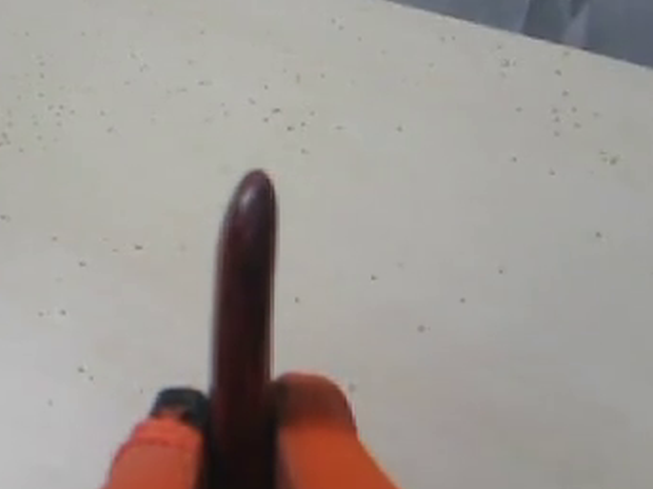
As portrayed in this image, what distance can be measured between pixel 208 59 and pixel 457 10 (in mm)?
220

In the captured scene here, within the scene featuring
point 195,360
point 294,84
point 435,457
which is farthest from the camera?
point 294,84

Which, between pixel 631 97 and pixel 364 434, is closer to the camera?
pixel 364 434

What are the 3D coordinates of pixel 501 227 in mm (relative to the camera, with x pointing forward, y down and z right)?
(317, -6, 57)

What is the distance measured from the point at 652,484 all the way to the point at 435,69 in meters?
0.185

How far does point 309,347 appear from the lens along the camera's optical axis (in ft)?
0.954

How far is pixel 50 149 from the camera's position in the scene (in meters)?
0.370

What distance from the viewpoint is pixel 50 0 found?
1.475 feet

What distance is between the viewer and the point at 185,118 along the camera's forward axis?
0.374 m

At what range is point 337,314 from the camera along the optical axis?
0.978 ft

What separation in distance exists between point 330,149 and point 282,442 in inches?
10.08

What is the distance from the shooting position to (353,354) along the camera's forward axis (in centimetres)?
28.7

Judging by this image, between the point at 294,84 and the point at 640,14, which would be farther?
the point at 640,14

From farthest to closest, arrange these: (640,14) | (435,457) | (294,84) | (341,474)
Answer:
(640,14) → (294,84) → (435,457) → (341,474)

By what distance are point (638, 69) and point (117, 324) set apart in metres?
0.215

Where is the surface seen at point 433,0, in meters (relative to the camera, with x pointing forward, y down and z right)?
(0.573, -0.148, 0.064)

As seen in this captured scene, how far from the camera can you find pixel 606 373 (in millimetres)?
275

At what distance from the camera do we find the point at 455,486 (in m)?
0.256

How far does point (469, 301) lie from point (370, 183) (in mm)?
63

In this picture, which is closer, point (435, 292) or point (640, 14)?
point (435, 292)

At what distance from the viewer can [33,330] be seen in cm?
30.6

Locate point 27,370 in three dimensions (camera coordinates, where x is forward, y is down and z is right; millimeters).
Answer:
(295, 40, -96)
